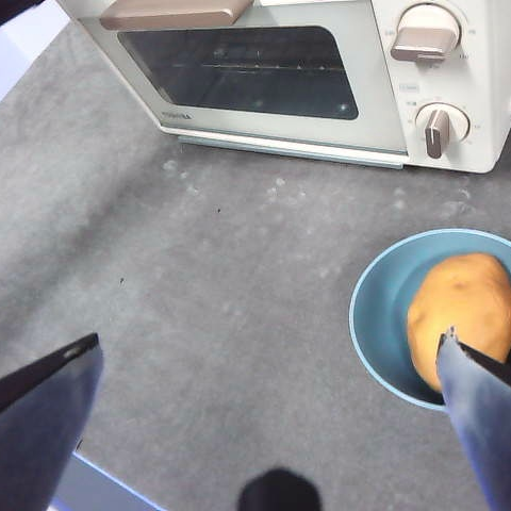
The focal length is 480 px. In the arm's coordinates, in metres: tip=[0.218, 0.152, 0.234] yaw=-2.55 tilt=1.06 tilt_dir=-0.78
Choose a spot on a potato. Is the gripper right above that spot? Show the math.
Potato: at (462, 305)
Going straight down, the gripper lands at: (387, 501)
Error right in the image ≈ 0.068 m
Error up in the image ≈ 0.092 m
Image right, in the arm's axes = (cos(yaw), sin(yaw)) = (cos(-2.55), sin(-2.55)) = (-0.830, -0.558)
Image up, in the arm's axes = (-sin(yaw), cos(yaw)) = (0.558, -0.830)
Move = error right × image right + error up × image up = 0.068 × (-0.830, -0.558) + 0.092 × (0.558, -0.830) = (-0.005, -0.114) m
New position = tip + move = (0.218, 0.152) + (-0.005, -0.114) = (0.213, 0.038) m
Distance to move = √((-0.005)² + (-0.114)²) = 0.114 m
Lined up (within 0.02 m)? 0.114 ≥ 0.02, so no
